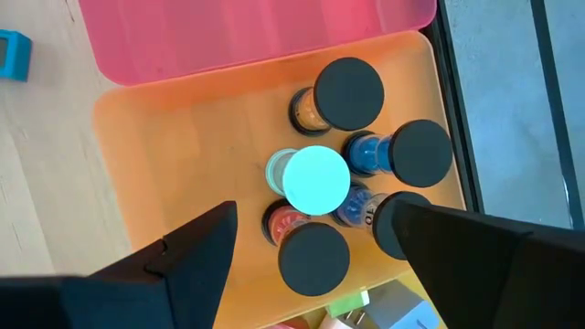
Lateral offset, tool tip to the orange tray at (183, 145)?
Left 10.7 cm.

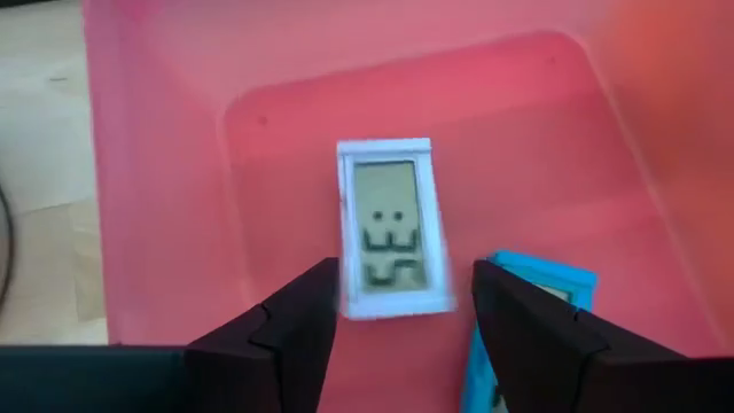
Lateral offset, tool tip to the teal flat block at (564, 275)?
Right 5.5 cm.

